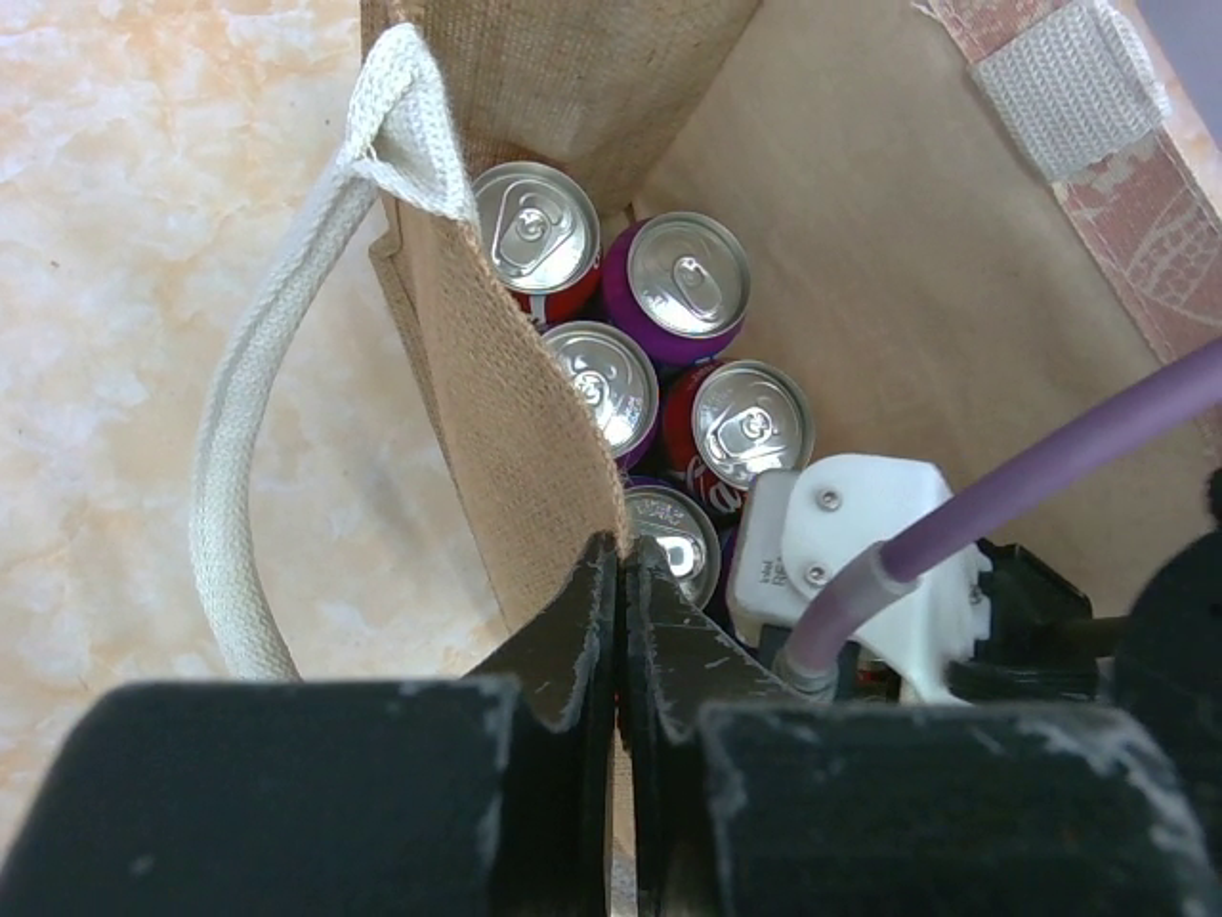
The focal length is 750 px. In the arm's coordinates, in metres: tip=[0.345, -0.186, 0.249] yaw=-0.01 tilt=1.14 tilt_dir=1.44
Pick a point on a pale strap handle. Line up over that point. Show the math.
Pale strap handle: pixel (401, 144)
Spot straight below the gripper: (514, 612)
Error right in the image ≈ -0.047 m
Error up in the image ≈ 0.068 m
Image right, in the arm's axes = (cos(yaw), sin(yaw)) = (cos(-0.01), sin(-0.01)) = (1.000, -0.010)
Image up, in the arm's axes = (-sin(yaw), cos(yaw)) = (0.010, 1.000)
Move = error right × image right + error up × image up = -0.047 × (1.000, -0.010) + 0.068 × (0.010, 1.000) = (-0.046, 0.068) m
Goal = tip + move = (0.345, -0.186) + (-0.046, 0.068) = (0.299, -0.118) m
Length of the move = √((-0.046)² + 0.068²) = 0.082 m
Lined up already (within 0.02 m)? 0.082 ≥ 0.02, so no
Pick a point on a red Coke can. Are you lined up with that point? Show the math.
Red Coke can: pixel (736, 419)
Spot straight below the gripper: (514, 612)
Error right in the image ≈ 0.072 m
Error up in the image ≈ 0.069 m
Image right, in the arm's axes = (cos(yaw), sin(yaw)) = (cos(-0.01), sin(-0.01)) = (1.000, -0.010)
Image up, in the arm's axes = (-sin(yaw), cos(yaw)) = (0.010, 1.000)
Move = error right × image right + error up × image up = 0.072 × (1.000, -0.010) + 0.069 × (0.010, 1.000) = (0.073, 0.068) m
Goal = tip + move = (0.345, -0.186) + (0.073, 0.068) = (0.418, -0.118) m
Length of the move = √(0.073² + 0.068²) = 0.100 m
Lined up (within 0.02 m)? 0.100 ≥ 0.02, so no
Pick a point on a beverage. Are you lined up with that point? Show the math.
Beverage: pixel (676, 277)
Spot straight below the gripper: (514, 612)
Error right in the image ≈ 0.048 m
Error up in the image ≈ 0.124 m
Image right, in the arm's axes = (cos(yaw), sin(yaw)) = (cos(-0.01), sin(-0.01)) = (1.000, -0.010)
Image up, in the arm's axes = (-sin(yaw), cos(yaw)) = (0.010, 1.000)
Move = error right × image right + error up × image up = 0.048 × (1.000, -0.010) + 0.124 × (0.010, 1.000) = (0.049, 0.124) m
Goal = tip + move = (0.345, -0.186) + (0.049, 0.124) = (0.394, -0.062) m
Length of the move = √(0.049² + 0.124²) = 0.133 m
Lined up (within 0.02 m)? 0.133 ≥ 0.02, so no
